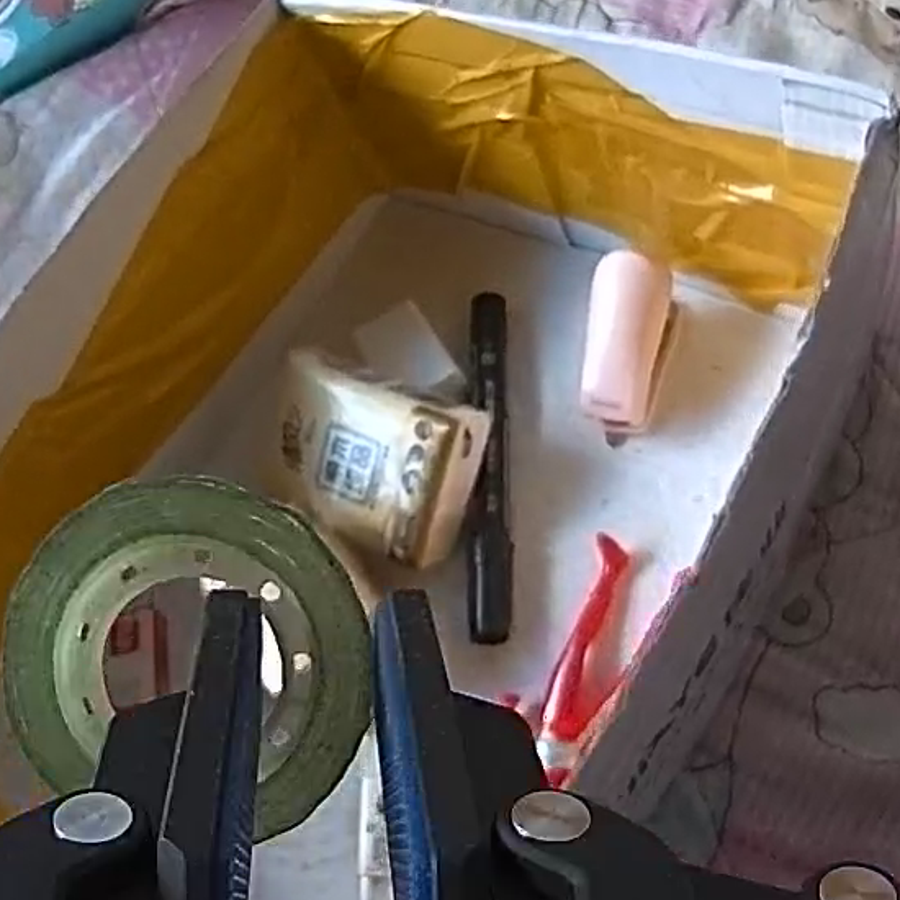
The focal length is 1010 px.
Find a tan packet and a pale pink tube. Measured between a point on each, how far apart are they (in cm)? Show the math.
Tan packet: at (377, 465), depth ≈ 33.5 cm
Pale pink tube: at (625, 342), depth ≈ 32.4 cm
Offset in the image plane ≈ 9.2 cm
Depth offset = 33.5 − 32.4 = 1.1 cm
Total distance = √(offset in the image plane² + depth offset²) = √(9.2² + 1.1²) = 9.3 cm
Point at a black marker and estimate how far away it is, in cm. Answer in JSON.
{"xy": [491, 473], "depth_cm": 34.4}
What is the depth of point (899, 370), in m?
0.309
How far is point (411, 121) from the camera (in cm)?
38.0
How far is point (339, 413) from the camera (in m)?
0.345
